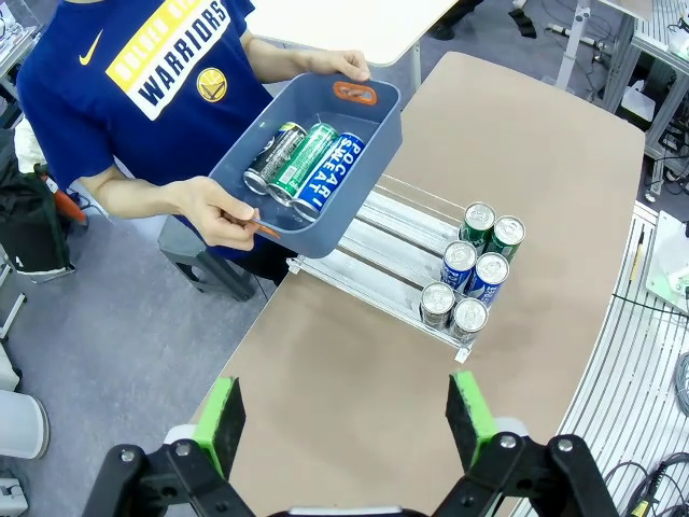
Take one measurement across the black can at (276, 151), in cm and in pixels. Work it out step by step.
True size ≈ 12.4 cm
Edge pixels: (251, 189), (296, 124)
Size in pixels = √((296 − 251)² + (189 − 124)²) = 79 px
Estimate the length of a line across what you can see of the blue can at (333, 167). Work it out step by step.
True size ≈ 14.5 cm
Edge pixels: (301, 214), (355, 135)
Size in pixels = √((355 − 301)² + (214 − 135)²) = 96 px
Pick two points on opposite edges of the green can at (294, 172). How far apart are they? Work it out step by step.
True size ≈ 13.8 cm
Edge pixels: (275, 199), (329, 126)
Size in pixels = √((329 − 275)² + (199 − 126)²) = 91 px
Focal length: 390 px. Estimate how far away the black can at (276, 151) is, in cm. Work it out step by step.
Distance from the camera = focal length × true size ÷ size in pixels = 390 × 12.4 ÷ 79 = 61.2 cm
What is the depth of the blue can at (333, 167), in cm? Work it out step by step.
Distance from the camera = focal length × true size ÷ size in pixels = 390 × 14.5 ÷ 96 = 58.9 cm
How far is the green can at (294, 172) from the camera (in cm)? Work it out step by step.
Distance from the camera = focal length × true size ÷ size in pixels = 390 × 13.8 ÷ 91 = 59.1 cm
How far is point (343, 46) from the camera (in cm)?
102.9
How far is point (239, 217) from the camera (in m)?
0.496
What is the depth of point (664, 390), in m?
0.649
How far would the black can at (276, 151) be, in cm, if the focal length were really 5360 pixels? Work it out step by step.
Distance from the camera = focal length × true size ÷ size in pixels = 5360 × 12.4 ÷ 79 = 841.3 cm
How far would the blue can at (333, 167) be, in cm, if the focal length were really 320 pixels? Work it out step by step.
Distance from the camera = focal length × true size ÷ size in pixels = 320 × 14.5 ÷ 96 = 48.3 cm
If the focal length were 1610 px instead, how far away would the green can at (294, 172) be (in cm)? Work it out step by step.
Distance from the camera = focal length × true size ÷ size in pixels = 1610 × 13.8 ÷ 91 = 244.2 cm
